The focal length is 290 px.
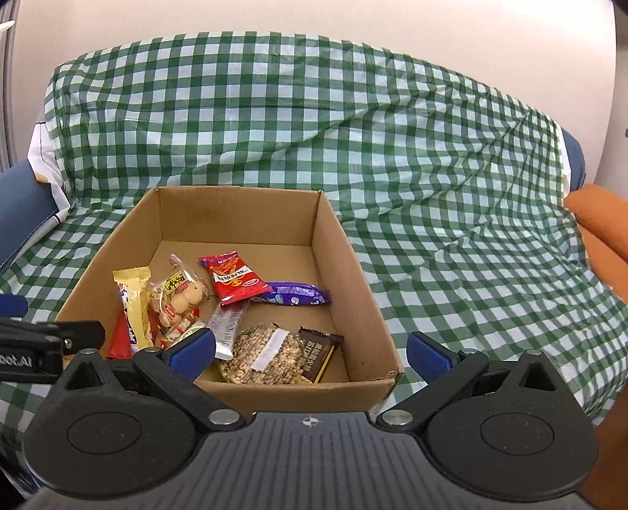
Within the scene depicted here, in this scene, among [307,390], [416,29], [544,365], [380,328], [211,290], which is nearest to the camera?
[544,365]

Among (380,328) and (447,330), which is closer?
(380,328)

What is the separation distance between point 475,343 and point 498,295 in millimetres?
170

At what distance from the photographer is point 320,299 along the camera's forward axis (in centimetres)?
37.8

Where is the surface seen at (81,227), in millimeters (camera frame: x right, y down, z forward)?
(-511, -78, 500)

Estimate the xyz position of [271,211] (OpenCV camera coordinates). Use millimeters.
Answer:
(-65, -84, 471)

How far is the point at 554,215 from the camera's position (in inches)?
30.47

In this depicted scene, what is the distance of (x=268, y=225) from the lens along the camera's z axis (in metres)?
0.484

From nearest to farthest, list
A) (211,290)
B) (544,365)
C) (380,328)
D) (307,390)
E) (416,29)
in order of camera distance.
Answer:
1. (544,365)
2. (307,390)
3. (380,328)
4. (211,290)
5. (416,29)

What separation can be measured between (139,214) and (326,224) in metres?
0.275

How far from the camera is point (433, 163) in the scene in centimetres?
68.2

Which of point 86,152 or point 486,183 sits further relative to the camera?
point 486,183

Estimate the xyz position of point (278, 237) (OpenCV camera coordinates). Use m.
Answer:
(-0.056, -0.043, 0.500)

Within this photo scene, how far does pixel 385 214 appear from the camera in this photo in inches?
26.10

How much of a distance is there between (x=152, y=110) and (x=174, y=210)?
336 mm

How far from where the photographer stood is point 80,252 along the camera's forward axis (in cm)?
44.3

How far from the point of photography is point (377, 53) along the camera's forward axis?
0.615m

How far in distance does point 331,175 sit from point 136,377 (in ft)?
2.150

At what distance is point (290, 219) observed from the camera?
0.484 meters

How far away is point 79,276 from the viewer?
40.1 cm

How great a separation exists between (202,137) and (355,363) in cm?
58.9

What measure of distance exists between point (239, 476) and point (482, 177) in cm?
92.2

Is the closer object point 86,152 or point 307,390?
point 307,390
